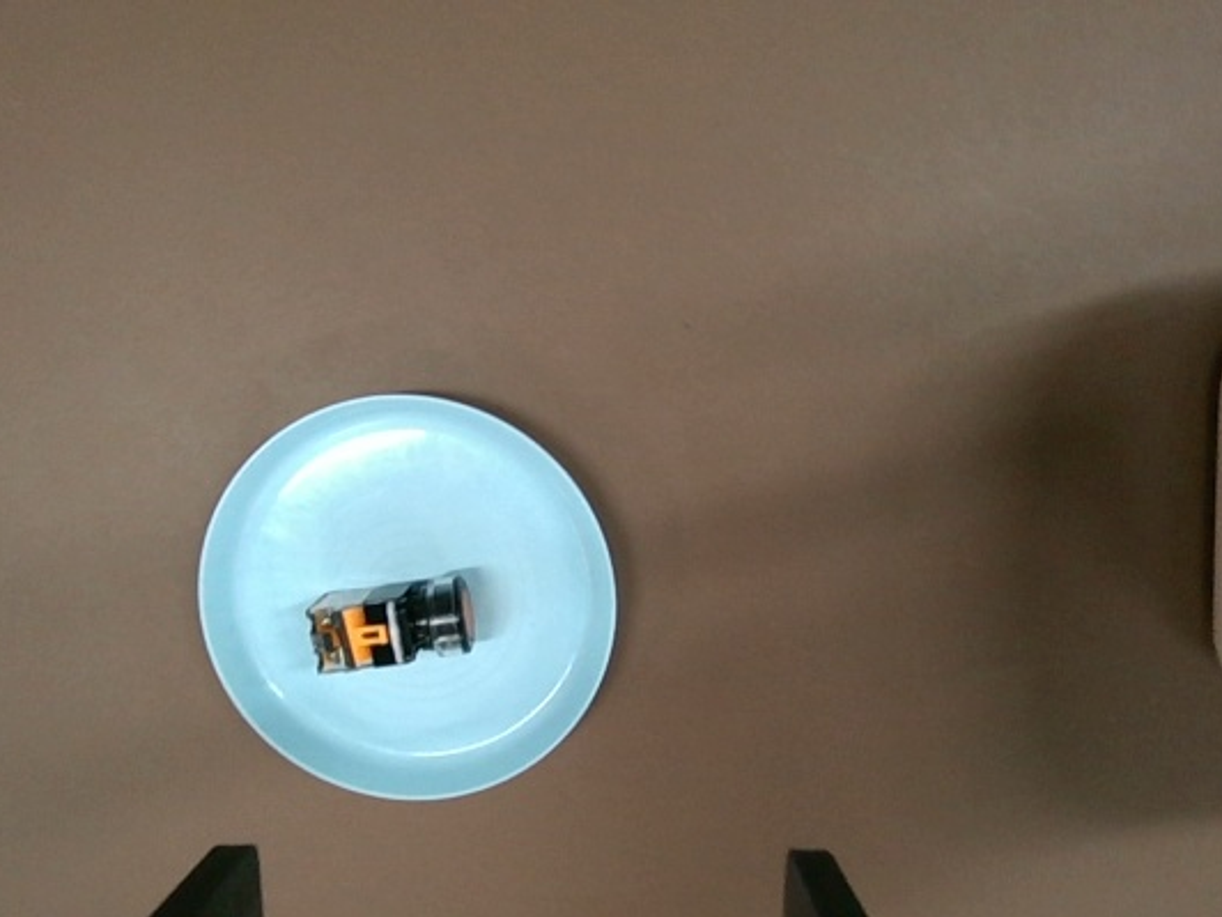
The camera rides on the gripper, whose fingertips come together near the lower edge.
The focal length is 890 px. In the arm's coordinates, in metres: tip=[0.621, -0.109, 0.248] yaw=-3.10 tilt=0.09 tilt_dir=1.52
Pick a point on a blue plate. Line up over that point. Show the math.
Blue plate: at (384, 488)
Going straight down, the gripper lands at: (561, 602)
Offset right in the picture ≈ -0.077 m
Offset up in the picture ≈ 0.053 m
Picture right, in the arm's axes = (cos(yaw), sin(yaw)) = (cos(-3.10), sin(-3.10)) = (-0.999, -0.042)
Picture up, in the arm's axes = (-sin(yaw), cos(yaw)) = (0.042, -0.999)
Move = offset right × picture right + offset up × picture up = -0.077 × (-0.999, -0.042) + 0.053 × (0.042, -0.999) = (0.079, -0.050) m
Goal = tip + move = (0.621, -0.109) + (0.079, -0.050) = (0.700, -0.159) m
Distance to move = √(0.079² + (-0.050)²) = 0.093 m
Already lined up (within 0.02 m)? 0.093 ≥ 0.02, so no
